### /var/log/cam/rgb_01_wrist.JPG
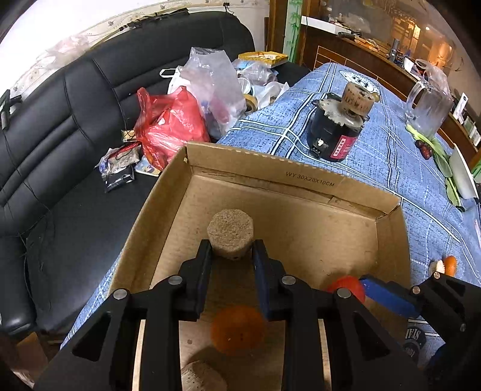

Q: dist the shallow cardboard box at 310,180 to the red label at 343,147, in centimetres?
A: 8.2 cm.
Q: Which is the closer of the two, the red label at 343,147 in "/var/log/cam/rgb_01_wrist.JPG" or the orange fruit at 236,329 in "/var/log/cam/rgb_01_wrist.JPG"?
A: The orange fruit.
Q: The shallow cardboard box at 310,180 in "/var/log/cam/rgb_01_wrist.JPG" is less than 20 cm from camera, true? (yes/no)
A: Yes.
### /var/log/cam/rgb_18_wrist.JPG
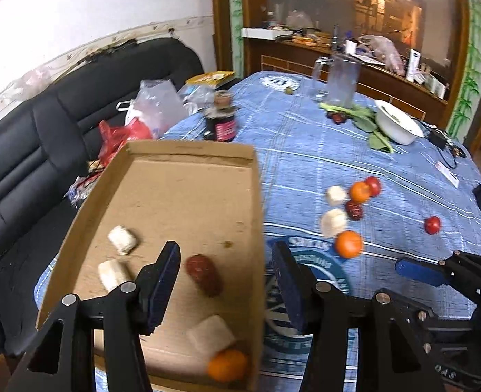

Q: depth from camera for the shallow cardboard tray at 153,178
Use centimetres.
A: 29.2 cm.
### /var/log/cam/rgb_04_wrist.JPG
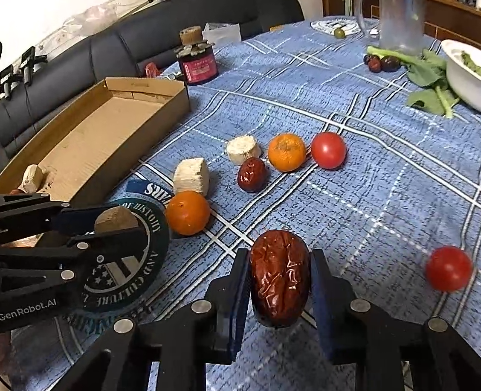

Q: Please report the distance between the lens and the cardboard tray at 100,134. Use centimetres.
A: 33.0 cm.
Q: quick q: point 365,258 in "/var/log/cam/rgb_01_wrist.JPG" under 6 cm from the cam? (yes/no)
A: No.
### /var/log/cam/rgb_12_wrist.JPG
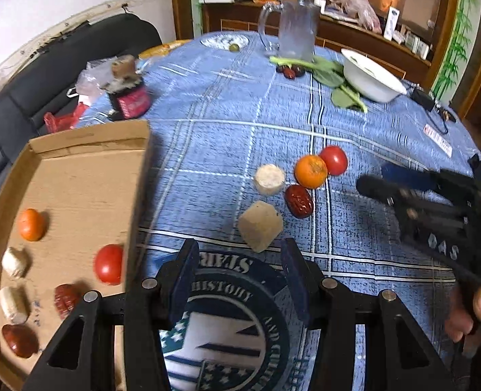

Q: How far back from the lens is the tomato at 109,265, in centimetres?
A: 12.3 cm.
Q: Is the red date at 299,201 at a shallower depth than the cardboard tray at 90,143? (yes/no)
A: Yes.
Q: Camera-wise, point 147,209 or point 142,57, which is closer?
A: Point 147,209.
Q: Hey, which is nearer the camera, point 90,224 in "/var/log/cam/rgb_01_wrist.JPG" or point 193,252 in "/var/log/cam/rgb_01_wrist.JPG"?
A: Point 193,252 in "/var/log/cam/rgb_01_wrist.JPG".
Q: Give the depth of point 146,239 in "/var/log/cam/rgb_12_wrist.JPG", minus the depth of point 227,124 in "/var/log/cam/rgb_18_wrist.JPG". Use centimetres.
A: -18.6 cm.
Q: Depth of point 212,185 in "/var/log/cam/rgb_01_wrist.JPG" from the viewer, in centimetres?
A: 15.4 cm.
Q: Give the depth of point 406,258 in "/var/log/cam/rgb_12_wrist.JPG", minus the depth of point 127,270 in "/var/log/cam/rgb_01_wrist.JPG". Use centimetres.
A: 6.5 cm.
